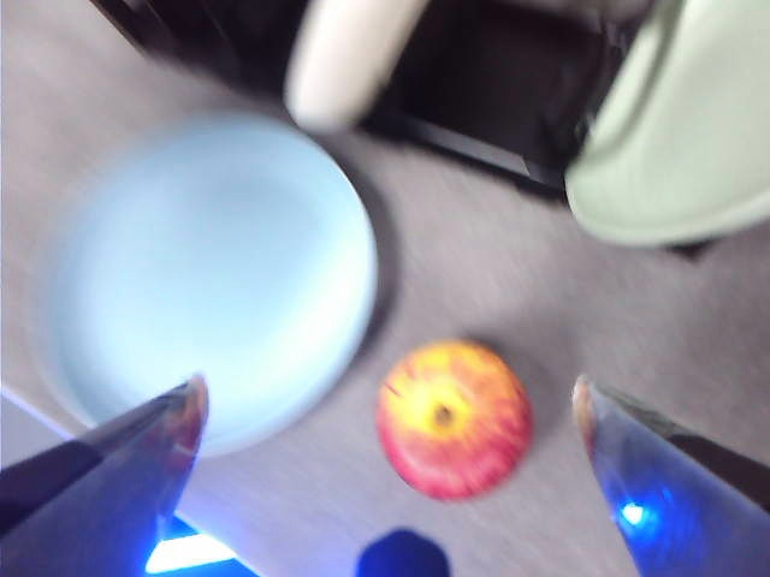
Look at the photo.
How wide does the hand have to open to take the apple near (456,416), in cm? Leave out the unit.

7

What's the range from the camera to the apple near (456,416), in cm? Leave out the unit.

23

